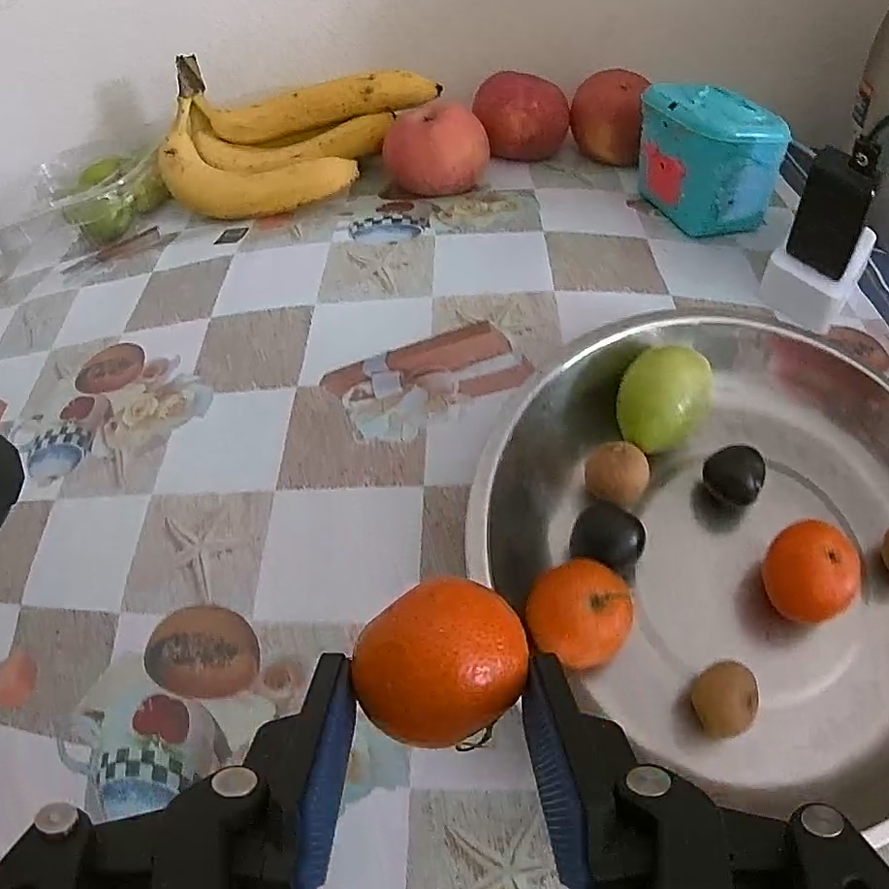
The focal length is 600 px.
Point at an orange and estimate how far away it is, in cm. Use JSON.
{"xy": [437, 667], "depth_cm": 10.4}
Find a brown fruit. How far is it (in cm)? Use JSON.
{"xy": [723, 698], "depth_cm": 17.3}
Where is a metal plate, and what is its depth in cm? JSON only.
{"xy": [873, 702], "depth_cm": 17.8}
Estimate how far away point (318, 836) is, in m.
0.077
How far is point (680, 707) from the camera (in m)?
0.192
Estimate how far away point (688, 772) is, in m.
0.179
